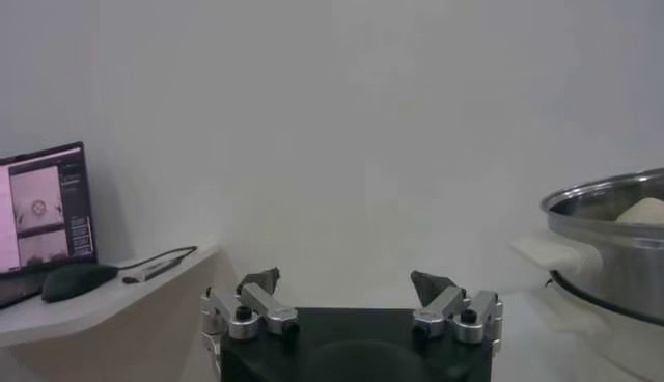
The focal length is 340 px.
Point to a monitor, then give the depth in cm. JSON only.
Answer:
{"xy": [40, 203], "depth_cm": 66.6}

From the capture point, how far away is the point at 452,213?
0.65 metres

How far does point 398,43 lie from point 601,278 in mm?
516

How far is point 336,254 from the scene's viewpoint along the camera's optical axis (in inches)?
26.91

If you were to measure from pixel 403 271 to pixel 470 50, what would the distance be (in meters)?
0.44

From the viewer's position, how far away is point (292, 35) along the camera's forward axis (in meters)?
0.66

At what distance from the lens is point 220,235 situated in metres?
0.71

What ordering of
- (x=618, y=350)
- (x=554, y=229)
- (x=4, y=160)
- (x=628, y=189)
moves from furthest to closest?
(x=4, y=160) > (x=628, y=189) > (x=554, y=229) > (x=618, y=350)

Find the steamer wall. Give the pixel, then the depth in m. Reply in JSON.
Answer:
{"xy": [613, 244], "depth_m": 0.262}

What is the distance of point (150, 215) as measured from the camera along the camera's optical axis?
721 mm

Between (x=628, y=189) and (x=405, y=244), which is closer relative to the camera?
(x=628, y=189)

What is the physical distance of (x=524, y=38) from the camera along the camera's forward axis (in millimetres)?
619

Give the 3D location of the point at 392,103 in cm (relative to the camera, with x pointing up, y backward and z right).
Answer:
(16.9, -65.0, 11.2)

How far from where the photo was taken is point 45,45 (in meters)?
0.72

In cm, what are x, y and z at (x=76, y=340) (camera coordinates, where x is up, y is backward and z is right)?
(-33.7, -76.7, -58.5)

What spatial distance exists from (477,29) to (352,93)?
258 mm

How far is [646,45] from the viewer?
0.60 meters

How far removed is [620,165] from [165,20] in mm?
916

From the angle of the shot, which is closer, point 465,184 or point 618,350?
point 618,350
